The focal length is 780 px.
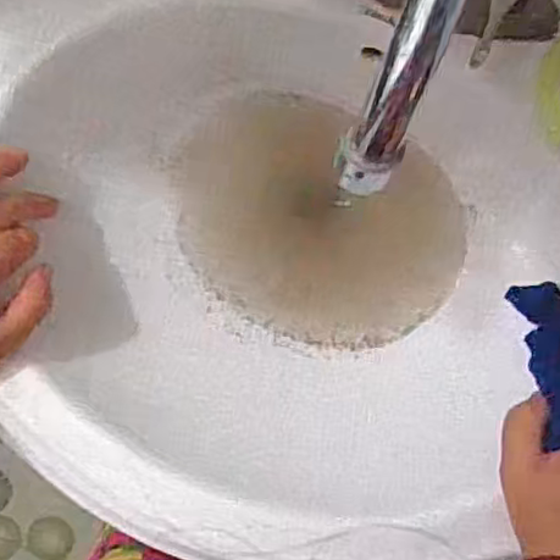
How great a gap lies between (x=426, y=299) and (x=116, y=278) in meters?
0.220

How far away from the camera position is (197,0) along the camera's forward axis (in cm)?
49.5

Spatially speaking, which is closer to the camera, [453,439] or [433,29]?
[433,29]

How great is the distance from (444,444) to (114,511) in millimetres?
214

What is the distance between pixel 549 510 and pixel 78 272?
0.326m

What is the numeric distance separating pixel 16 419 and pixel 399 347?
10.28 inches

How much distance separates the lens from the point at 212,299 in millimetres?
558

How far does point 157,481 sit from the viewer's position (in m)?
0.481

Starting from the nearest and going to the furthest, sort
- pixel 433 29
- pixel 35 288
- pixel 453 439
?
pixel 433 29 → pixel 35 288 → pixel 453 439

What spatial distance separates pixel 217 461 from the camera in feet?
1.644

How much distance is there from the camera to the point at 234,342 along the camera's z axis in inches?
21.71

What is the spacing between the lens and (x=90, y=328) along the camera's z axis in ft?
1.675

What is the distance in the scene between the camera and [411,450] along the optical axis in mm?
507

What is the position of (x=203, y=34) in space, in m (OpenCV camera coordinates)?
(-0.049, -0.157, 0.508)

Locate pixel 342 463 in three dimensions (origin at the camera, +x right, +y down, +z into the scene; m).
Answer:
(0.041, 0.121, 0.508)

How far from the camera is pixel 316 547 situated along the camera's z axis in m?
0.464

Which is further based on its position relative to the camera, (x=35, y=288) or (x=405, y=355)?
(x=405, y=355)

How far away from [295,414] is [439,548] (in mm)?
133

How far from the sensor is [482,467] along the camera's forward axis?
48.5cm

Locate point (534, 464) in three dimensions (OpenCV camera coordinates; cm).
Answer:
(14.8, 10.7, 44.2)

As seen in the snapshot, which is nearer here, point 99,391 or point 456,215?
point 99,391

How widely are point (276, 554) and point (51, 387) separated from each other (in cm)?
17.1

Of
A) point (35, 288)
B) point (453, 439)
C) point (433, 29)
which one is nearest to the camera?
point (433, 29)
